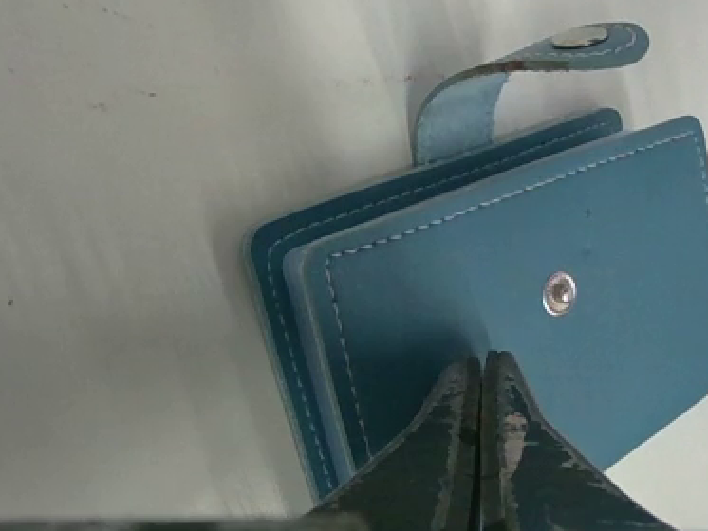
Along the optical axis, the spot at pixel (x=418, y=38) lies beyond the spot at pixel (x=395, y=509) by 8.6 centimetres.
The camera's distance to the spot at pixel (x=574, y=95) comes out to 19.3 centimetres.
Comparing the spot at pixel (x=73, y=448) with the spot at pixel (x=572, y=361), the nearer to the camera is the spot at pixel (x=73, y=448).
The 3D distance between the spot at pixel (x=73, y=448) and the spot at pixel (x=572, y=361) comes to 9.1 centimetres.
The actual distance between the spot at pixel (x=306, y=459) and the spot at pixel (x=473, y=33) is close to 9.4 centimetres.
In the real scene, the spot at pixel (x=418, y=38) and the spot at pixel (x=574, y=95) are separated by 4.8 centimetres, point to point.
